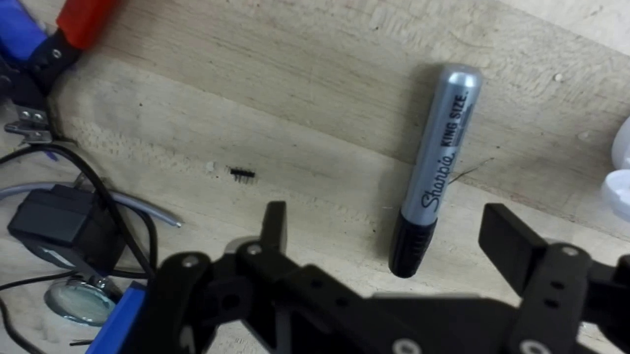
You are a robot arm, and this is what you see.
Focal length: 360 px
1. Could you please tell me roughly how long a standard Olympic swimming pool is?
50 metres
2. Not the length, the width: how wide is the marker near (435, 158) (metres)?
0.018 m
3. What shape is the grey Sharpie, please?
It is a long, thick cylinder with a rounded end.
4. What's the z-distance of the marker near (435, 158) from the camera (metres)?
0.188 m
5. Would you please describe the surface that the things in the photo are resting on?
They are resting on a pale wooden surface with visible grain.
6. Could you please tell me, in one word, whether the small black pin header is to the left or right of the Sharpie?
Left
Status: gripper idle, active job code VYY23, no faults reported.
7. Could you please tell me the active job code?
The code is VYY23.
